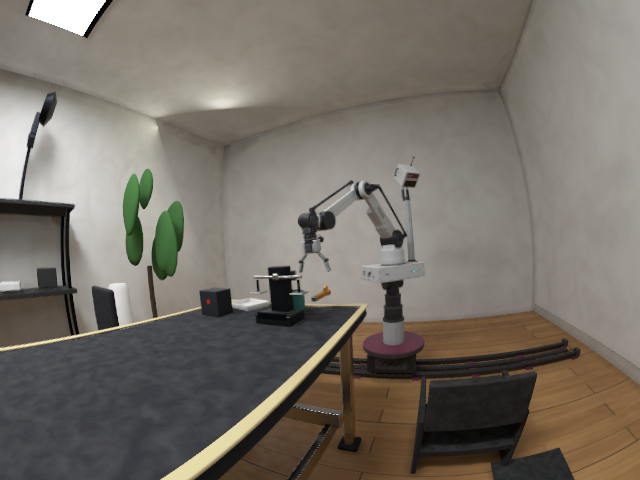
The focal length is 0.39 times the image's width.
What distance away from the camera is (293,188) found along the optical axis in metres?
3.481

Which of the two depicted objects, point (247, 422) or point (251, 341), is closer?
point (247, 422)

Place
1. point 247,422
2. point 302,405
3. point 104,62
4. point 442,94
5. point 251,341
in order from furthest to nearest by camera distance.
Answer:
point 442,94 → point 104,62 → point 302,405 → point 251,341 → point 247,422

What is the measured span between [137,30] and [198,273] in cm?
323.8

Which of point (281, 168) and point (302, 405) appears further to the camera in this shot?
point (281, 168)

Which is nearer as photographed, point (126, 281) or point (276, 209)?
point (126, 281)

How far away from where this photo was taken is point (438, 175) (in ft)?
8.962

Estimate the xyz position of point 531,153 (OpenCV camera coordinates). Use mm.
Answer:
(2453, -1003, 1995)

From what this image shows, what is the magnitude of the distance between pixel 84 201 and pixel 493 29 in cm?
458.7

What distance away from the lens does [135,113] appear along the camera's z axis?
2331 mm

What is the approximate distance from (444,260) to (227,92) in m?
3.348

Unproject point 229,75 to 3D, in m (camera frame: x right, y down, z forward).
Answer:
(-1.008, -1.833, 2.200)

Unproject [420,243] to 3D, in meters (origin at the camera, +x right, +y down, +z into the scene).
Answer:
(1.217, 0.042, 2.822)

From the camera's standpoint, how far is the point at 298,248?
3440 millimetres

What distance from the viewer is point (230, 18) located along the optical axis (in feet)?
4.588

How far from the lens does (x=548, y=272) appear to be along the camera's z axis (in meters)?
1.885

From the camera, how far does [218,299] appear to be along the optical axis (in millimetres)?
1020

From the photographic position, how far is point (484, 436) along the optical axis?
61.9 centimetres

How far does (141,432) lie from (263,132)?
409.8 centimetres

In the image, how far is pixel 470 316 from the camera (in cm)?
255.4

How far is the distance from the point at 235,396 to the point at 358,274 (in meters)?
2.802

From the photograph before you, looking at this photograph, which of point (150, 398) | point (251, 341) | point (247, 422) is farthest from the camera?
point (251, 341)

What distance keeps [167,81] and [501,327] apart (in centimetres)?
457.0
